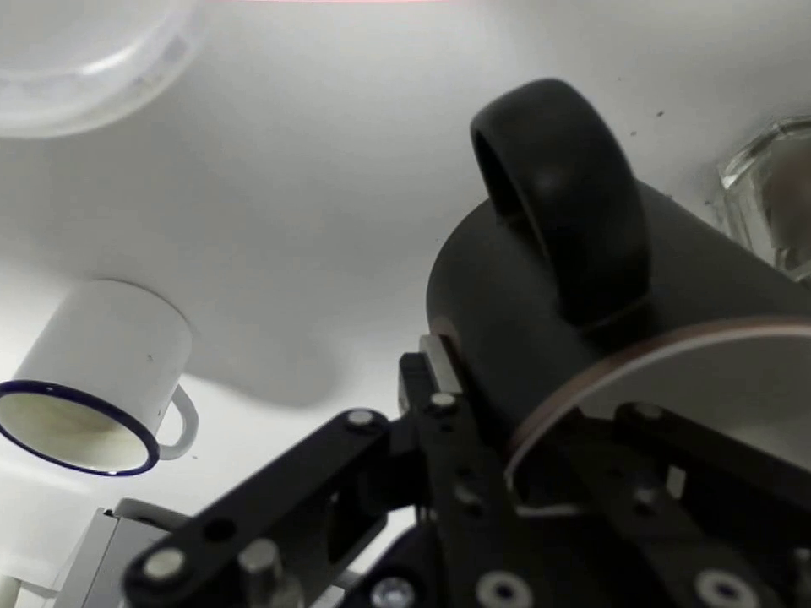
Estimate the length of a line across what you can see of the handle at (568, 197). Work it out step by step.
True size ≈ 4.9 cm
Endpoints: (506, 94), (633, 304)
Apparent size = √((633 - 506)² + (304 - 94)²) = 245 px
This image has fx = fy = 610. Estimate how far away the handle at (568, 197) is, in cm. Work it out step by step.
Depth = focal length · true size / apparent size = 610 · 4.9 / 245 = 12.2 cm
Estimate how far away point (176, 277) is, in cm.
33.1
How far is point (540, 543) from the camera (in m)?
0.090
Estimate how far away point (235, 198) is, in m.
0.284
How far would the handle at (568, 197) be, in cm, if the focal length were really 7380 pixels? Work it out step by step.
Depth = focal length · true size / apparent size = 7380 · 4.9 / 245 = 147.6 cm
